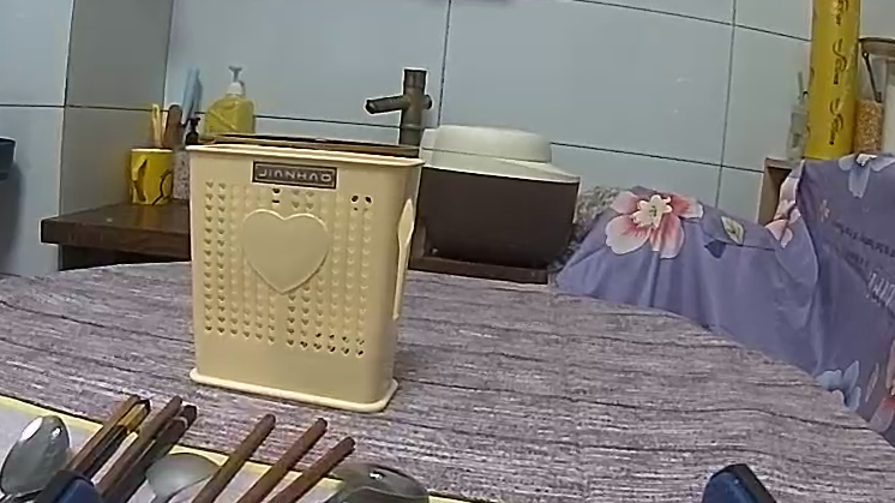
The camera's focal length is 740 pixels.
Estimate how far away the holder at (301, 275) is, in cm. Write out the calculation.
Physical span ≈ 13.3 cm
Opposite edges: (194, 266), (403, 285)
Apparent span = √((403 − 194)² + (285 − 266)²) = 210 px
Depth = focal length × physical span ÷ apparent span = 740 × 13.3 ÷ 210 = 46.9 cm
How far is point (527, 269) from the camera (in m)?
1.016
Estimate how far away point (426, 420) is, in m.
0.441
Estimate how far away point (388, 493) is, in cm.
34.7
